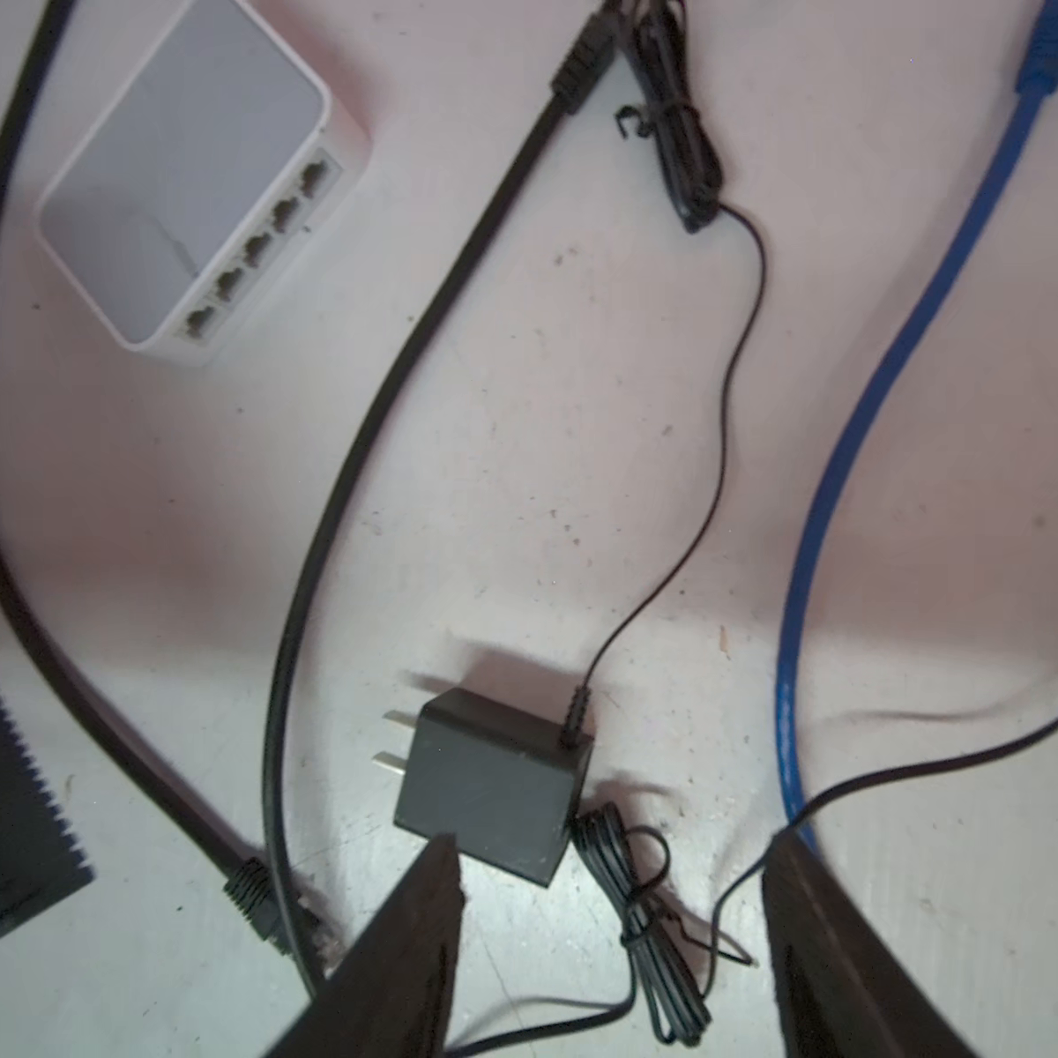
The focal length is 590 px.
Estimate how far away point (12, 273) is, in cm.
23.2
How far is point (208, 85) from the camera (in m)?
0.191
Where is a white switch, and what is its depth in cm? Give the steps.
Pixel: (193, 183)
Endpoints: (90, 306), (299, 56)
Size in pixels = sqrt((299 - 90)**2 + (306 - 56)**2) = 326 px
Real size ~ 10.3 cm
Depth = focal length * real size / size in pixels = 590 * 10.3 / 326 = 18.6 cm
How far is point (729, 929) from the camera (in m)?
0.177
